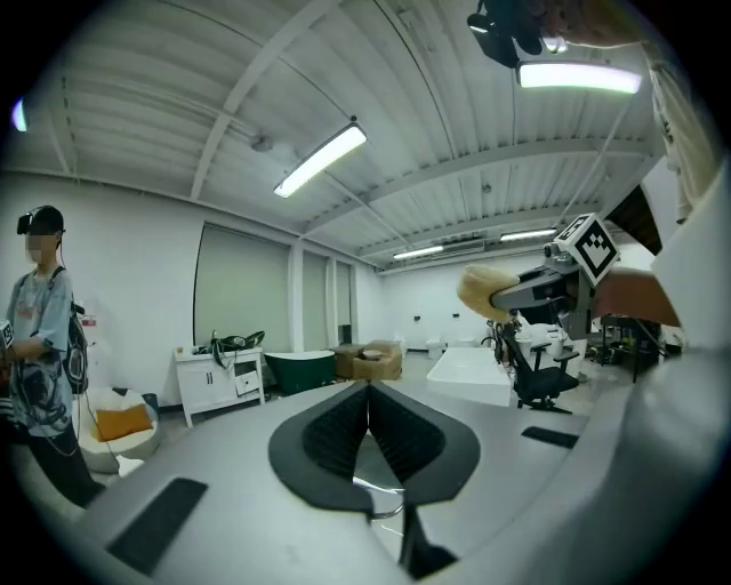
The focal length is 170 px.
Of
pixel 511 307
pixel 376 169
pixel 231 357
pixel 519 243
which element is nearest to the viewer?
pixel 511 307

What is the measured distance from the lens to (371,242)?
4117mm

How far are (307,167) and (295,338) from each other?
2.592 m

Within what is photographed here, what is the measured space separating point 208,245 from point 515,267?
625.8 centimetres

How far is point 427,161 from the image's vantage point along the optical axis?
1.679 m

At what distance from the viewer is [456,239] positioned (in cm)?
376.2

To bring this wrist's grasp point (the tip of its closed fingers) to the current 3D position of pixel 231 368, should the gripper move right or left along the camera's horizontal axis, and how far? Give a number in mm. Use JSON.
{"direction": "left", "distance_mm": 1519}

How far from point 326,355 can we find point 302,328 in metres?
0.743

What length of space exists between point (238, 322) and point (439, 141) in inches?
136.04

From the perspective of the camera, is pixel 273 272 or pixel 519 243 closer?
pixel 273 272

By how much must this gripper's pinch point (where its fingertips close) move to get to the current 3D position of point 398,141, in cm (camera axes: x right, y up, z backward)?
(33.9, 164.5, -130.8)

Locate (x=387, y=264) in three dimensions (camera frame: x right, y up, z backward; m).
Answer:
(0.738, 0.933, -5.402)

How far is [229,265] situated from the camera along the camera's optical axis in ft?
7.058

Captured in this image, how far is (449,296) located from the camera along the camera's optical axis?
447.4 cm

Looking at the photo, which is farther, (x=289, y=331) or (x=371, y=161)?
(x=289, y=331)

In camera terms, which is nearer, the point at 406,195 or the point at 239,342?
the point at 239,342

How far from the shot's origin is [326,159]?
1.286m

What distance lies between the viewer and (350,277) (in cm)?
456.3

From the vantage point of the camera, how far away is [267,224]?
247.4cm

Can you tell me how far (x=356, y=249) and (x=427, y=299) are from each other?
2479 millimetres

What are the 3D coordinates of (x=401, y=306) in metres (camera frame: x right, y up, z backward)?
(1.142, -0.413, -5.236)

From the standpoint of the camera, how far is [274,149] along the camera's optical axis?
115.4 cm

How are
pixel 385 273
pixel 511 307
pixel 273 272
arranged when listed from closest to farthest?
pixel 511 307 → pixel 273 272 → pixel 385 273

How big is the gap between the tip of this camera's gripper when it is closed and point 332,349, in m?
3.371

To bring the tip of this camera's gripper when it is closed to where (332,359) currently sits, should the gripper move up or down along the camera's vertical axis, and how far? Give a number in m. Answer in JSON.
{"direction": "down", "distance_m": 1.050}

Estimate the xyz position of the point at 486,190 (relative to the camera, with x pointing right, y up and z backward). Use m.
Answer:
(1.824, 1.558, -2.026)

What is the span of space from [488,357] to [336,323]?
9.579ft
